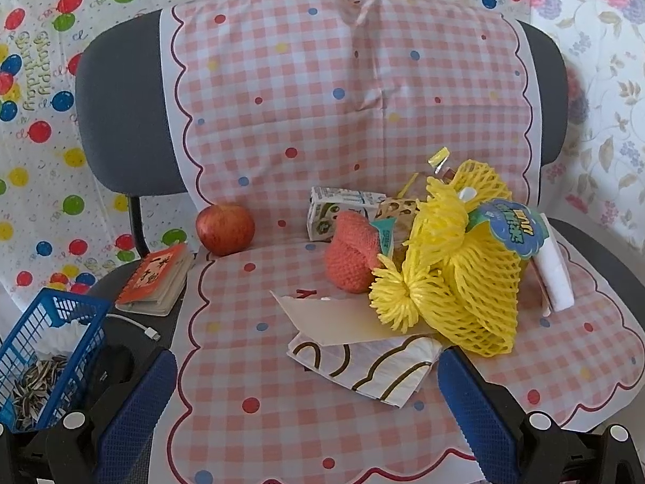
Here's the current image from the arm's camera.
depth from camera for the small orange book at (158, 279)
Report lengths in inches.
14.3 inches.

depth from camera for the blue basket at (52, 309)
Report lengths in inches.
11.3 inches.

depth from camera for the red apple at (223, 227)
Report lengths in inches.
16.7 inches.

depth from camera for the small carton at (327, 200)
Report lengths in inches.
16.5 inches.

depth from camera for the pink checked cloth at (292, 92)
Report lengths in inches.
14.8 inches.

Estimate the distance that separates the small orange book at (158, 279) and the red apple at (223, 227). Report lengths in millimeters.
112 millimeters.

